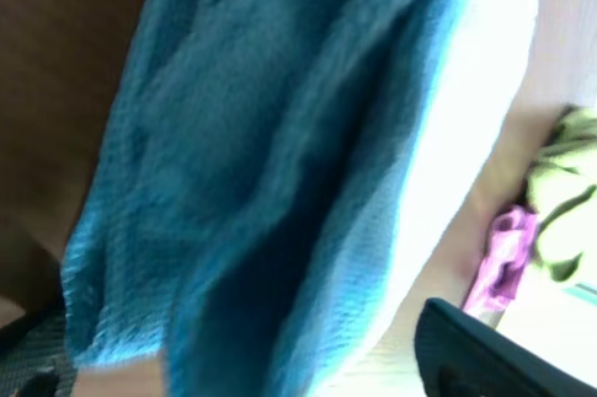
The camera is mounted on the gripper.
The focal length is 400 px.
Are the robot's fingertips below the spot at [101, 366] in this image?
no
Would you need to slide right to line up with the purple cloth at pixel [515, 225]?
yes
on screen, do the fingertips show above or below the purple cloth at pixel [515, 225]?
below
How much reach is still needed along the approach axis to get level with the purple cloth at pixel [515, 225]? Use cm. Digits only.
29.3
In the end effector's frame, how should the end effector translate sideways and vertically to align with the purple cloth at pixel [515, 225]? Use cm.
29.3 right, then 16.5 down
